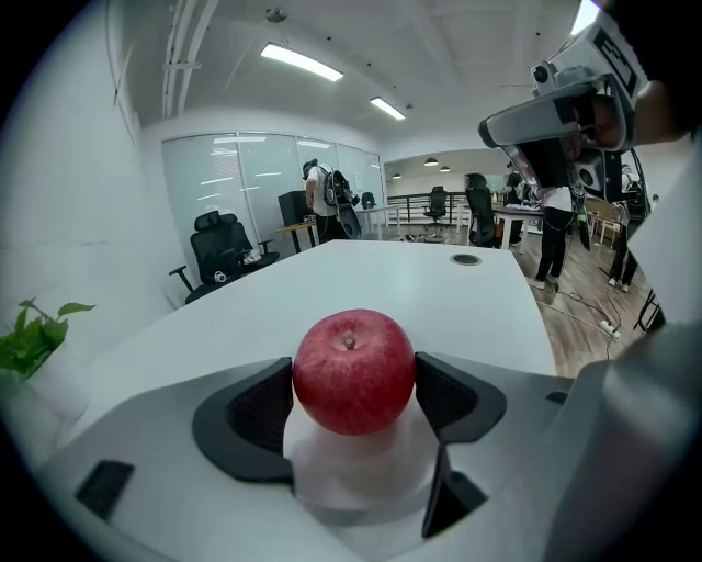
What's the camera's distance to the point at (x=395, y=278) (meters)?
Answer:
0.291 meters
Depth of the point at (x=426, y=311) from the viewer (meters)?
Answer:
0.197 meters
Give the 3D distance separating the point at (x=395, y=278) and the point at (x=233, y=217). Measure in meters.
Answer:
2.536 meters
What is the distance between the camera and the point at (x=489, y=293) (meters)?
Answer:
0.200 meters
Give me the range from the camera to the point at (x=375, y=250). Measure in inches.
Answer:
18.2 inches
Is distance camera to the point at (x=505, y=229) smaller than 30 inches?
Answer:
no
